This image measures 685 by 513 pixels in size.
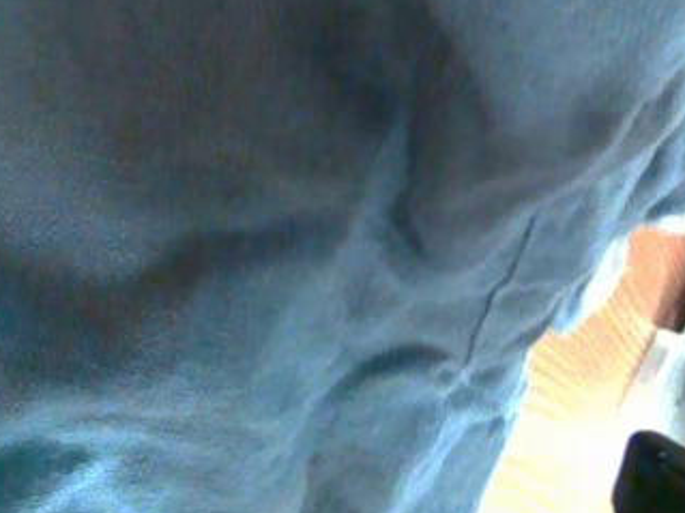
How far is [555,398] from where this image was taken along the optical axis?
0.276 meters

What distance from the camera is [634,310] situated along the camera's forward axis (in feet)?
1.018

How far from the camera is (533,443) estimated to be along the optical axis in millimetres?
275

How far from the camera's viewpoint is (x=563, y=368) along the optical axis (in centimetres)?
27.0

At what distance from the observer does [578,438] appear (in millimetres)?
317
